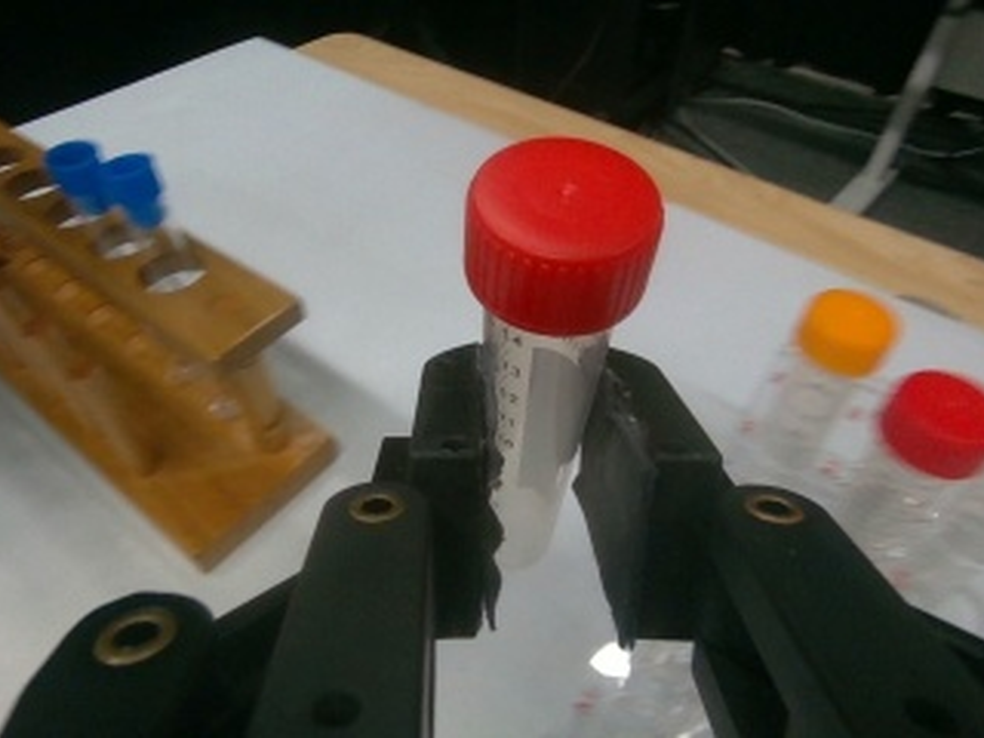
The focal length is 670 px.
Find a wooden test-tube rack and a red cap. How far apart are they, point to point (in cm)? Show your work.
Wooden test-tube rack: at (127, 361), depth ≈ 29.1 cm
Red cap: at (564, 198), depth ≈ 6.1 cm
Difference across the image ≈ 15.9 cm
Depth difference = 29.1 - 6.1 = 23.0 cm
Straight-line distance = √(difference across the image² + depth difference²) = √(15.9² + 23.0²) = 28.0 cm
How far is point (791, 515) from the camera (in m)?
0.07
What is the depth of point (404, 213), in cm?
39.7
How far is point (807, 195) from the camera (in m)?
1.53
